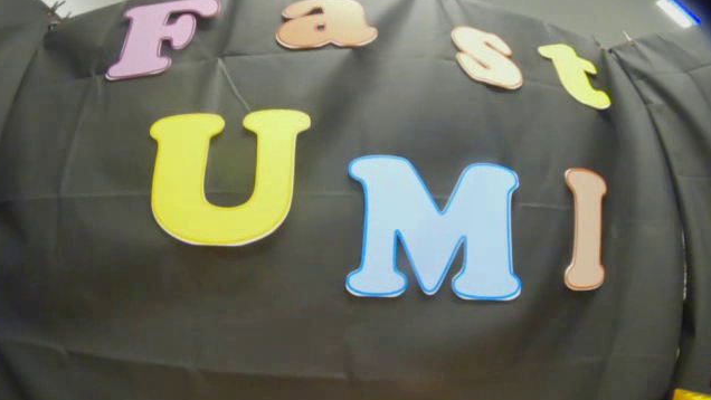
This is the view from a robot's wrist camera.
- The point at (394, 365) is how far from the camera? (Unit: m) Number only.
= 0.653
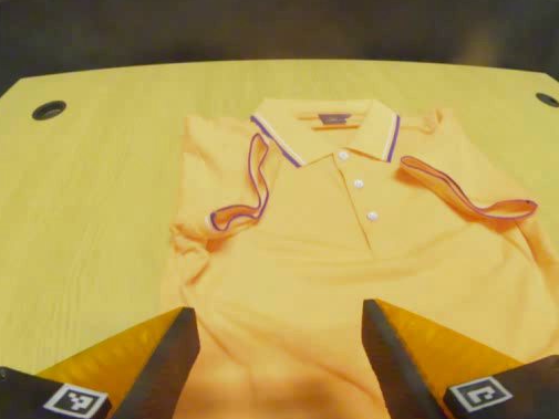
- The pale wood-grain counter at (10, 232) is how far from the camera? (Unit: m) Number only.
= 0.277
